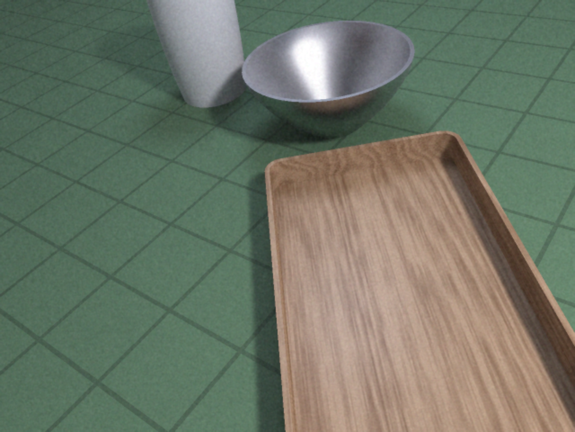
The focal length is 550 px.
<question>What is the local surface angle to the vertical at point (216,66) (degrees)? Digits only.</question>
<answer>4</answer>
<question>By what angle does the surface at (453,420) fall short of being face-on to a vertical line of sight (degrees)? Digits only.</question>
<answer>0</answer>
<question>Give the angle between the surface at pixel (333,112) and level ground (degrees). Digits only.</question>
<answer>64</answer>
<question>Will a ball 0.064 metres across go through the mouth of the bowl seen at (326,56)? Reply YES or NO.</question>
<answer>YES.</answer>
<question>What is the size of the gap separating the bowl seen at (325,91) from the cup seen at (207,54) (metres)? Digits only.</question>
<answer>0.034</answer>
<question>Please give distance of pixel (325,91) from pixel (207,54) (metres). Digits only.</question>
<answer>0.096</answer>
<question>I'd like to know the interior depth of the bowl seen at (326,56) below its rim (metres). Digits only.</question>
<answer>0.048</answer>
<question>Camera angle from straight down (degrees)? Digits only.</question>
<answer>49</answer>
